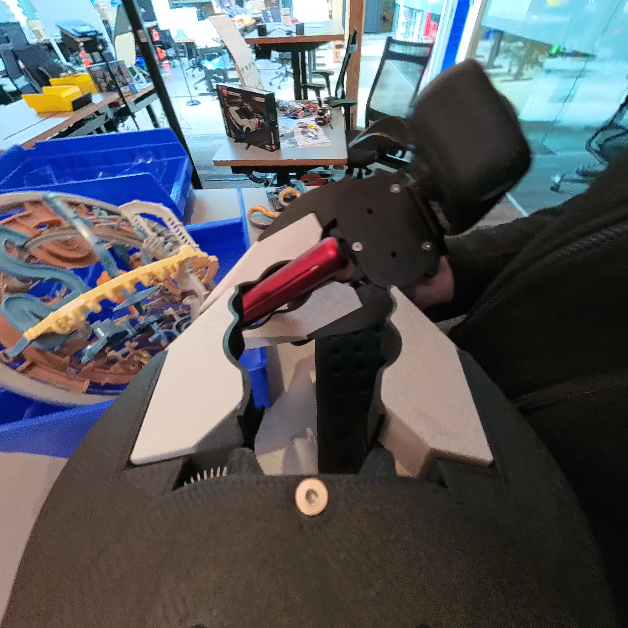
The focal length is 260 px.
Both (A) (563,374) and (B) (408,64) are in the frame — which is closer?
(A) (563,374)

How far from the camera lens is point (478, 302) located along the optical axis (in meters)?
0.238

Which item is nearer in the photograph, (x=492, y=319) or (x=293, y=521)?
(x=293, y=521)

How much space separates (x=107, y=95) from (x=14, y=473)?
119.15 inches

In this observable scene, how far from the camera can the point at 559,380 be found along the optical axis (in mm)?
159

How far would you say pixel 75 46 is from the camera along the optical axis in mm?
2028

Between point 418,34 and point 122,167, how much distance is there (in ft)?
18.953

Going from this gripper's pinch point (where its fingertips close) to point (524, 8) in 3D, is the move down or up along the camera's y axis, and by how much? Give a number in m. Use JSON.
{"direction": "up", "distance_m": 2.767}

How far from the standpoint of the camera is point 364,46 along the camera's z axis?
16.261 feet

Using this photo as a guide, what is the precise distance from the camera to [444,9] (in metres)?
3.458

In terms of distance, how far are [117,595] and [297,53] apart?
2868 mm

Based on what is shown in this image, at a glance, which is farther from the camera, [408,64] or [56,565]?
[408,64]

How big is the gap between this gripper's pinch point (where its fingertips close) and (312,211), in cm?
5.1

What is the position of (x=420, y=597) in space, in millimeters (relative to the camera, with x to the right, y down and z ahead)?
(16, 41, 38)

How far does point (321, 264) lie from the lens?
144mm

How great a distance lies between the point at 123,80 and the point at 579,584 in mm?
3526

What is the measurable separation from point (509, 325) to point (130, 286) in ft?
0.888

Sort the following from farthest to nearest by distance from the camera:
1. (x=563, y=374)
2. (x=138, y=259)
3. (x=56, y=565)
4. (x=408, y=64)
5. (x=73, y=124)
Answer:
(x=73, y=124) > (x=408, y=64) > (x=138, y=259) > (x=563, y=374) > (x=56, y=565)

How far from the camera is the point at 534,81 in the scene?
3.099 meters

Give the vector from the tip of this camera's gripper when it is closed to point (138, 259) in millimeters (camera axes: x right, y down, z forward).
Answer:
(-154, -32, 79)

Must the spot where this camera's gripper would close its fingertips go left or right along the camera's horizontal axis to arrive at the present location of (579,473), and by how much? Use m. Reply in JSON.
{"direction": "right", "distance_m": 0.139}

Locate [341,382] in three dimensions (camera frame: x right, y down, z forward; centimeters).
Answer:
(2.7, 6.7, 25.7)

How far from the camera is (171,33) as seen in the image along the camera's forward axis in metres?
3.978

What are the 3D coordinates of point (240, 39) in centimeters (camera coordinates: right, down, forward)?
(-45.5, -169.9, 163.2)

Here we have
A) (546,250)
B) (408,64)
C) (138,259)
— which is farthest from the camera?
(408,64)

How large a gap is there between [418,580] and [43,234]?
0.951 ft

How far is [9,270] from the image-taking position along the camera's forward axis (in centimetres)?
17.9
